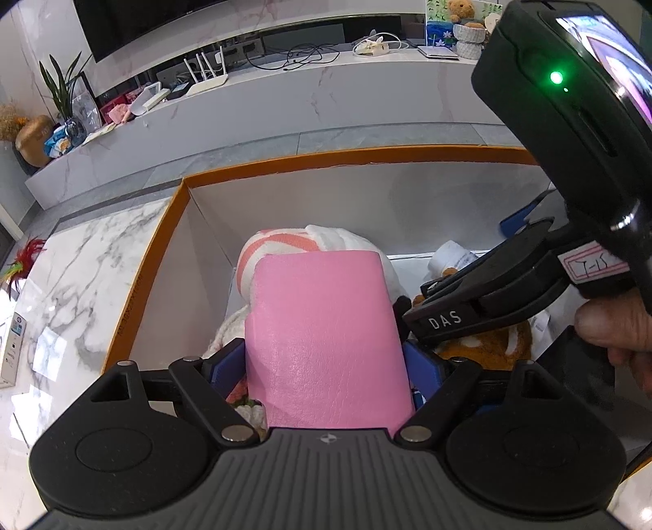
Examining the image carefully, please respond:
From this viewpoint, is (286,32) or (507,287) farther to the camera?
(286,32)

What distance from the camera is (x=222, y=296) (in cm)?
25.9

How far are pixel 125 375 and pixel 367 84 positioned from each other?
1301 mm

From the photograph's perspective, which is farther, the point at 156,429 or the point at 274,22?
the point at 274,22

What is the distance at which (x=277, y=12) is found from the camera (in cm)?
98.4

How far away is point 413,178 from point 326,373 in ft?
0.487

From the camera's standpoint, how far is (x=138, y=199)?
122.2cm

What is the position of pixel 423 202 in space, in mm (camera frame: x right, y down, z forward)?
(73, -52, 219)

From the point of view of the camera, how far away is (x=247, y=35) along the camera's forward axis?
3.533 ft

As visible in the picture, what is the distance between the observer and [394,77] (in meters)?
1.040

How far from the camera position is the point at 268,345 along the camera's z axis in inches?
4.98

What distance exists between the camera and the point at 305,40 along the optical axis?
3.768 feet

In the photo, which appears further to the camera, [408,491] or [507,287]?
[507,287]

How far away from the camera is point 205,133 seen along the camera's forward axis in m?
1.246

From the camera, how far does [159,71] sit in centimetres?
116.3

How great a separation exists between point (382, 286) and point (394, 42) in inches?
56.62

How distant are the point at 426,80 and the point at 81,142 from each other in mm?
1880

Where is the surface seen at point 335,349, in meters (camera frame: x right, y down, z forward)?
(0.004, 0.033, 0.126)

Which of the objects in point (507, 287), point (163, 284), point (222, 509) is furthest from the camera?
point (163, 284)

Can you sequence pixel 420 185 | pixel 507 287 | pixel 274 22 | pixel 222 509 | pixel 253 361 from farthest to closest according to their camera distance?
pixel 274 22 → pixel 420 185 → pixel 253 361 → pixel 507 287 → pixel 222 509

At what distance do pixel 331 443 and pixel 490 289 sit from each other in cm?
7.4

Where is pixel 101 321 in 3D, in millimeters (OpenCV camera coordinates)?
(-266, 60, 283)

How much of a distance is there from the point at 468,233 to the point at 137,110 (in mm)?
1588
